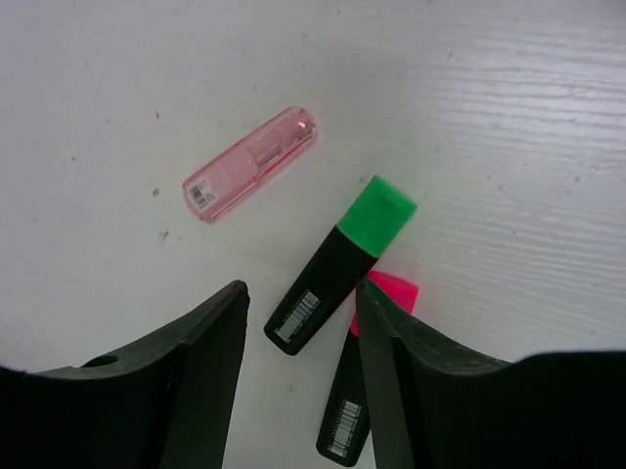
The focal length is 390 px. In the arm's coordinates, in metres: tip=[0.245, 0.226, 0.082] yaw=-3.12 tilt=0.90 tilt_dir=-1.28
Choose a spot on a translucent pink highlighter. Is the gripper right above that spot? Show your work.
Translucent pink highlighter: pixel (249, 162)
Where the gripper would land: (332, 274)
Error right in the image ≈ -0.048 m
Error up in the image ≈ 0.059 m
Image right, in the arm's axes = (cos(yaw), sin(yaw)) = (cos(-3.12), sin(-3.12)) = (-1.000, -0.022)
Image up, in the arm's axes = (-sin(yaw), cos(yaw)) = (0.022, -1.000)
Move = error right * image right + error up * image up = -0.048 * (-1.000, -0.022) + 0.059 * (0.022, -1.000) = (0.049, -0.058) m
New position = tip + move = (0.245, 0.226) + (0.049, -0.058) = (0.294, 0.168) m
Distance to move = sqrt(0.049^2 + (-0.058)^2) = 0.076 m
Lined up (within 0.02 m)? 0.076 >= 0.02, so no
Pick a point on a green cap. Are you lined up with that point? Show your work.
Green cap: pixel (378, 217)
Where the gripper would land: (332, 274)
Error right in the image ≈ 0.023 m
Error up in the image ≈ 0.028 m
Image right, in the arm's axes = (cos(yaw), sin(yaw)) = (cos(-3.12), sin(-3.12)) = (-1.000, -0.022)
Image up, in the arm's axes = (-sin(yaw), cos(yaw)) = (0.022, -1.000)
Move = error right * image right + error up * image up = 0.023 * (-1.000, -0.022) + 0.028 * (0.022, -1.000) = (-0.022, -0.029) m
New position = tip + move = (0.245, 0.226) + (-0.022, -0.029) = (0.223, 0.197) m
Distance to move = sqrt((-0.022)^2 + (-0.029)^2) = 0.036 m
Lined up (within 0.02 m)? 0.036 >= 0.02, so no
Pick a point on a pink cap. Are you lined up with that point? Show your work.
Pink cap: pixel (398, 289)
Where the gripper would land: (332, 274)
Error right in the image ≈ 0.031 m
Error up in the image ≈ -0.007 m
Image right, in the arm's axes = (cos(yaw), sin(yaw)) = (cos(-3.12), sin(-3.12)) = (-1.000, -0.022)
Image up, in the arm's axes = (-sin(yaw), cos(yaw)) = (0.022, -1.000)
Move = error right * image right + error up * image up = 0.031 * (-1.000, -0.022) + (-0.007) * (0.022, -1.000) = (-0.031, 0.006) m
New position = tip + move = (0.245, 0.226) + (-0.031, 0.006) = (0.214, 0.232) m
Distance to move = sqrt((-0.031)^2 + 0.006^2) = 0.032 m
Lined up (within 0.02 m)? 0.032 >= 0.02, so no
